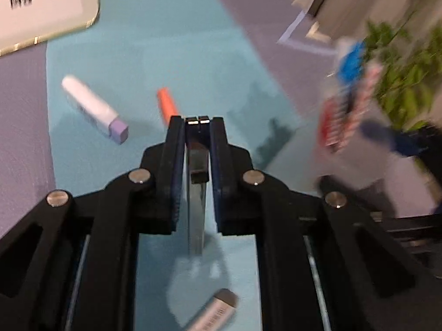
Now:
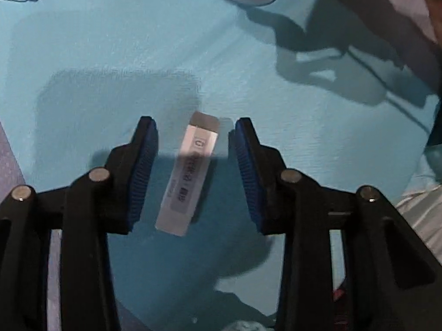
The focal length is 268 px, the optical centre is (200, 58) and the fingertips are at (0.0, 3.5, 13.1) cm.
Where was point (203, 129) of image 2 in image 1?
[225, 303]
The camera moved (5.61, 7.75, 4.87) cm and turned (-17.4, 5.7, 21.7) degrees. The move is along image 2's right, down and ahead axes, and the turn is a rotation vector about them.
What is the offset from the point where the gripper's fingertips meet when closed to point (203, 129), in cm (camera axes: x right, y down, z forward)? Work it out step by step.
In image 1: (225, 303)
Lens distortion: too large to triangulate
Estimated depth ≈ 13.6 cm
Right of the camera = (x - centre x) * depth / focal length = (203 - 200) * 13.6 / 268 = 0.2 cm
Down from the camera = (y - centre y) * depth / focal length = (129 - 58) * 13.6 / 268 = 3.6 cm
Offset = (right, down, depth) - fingertips = (0.2, 3.6, 13.6) - (0.0, 3.5, 13.1) = (0.2, 0.1, 0.5) cm
If I closed now, would that point be between the fingertips? yes
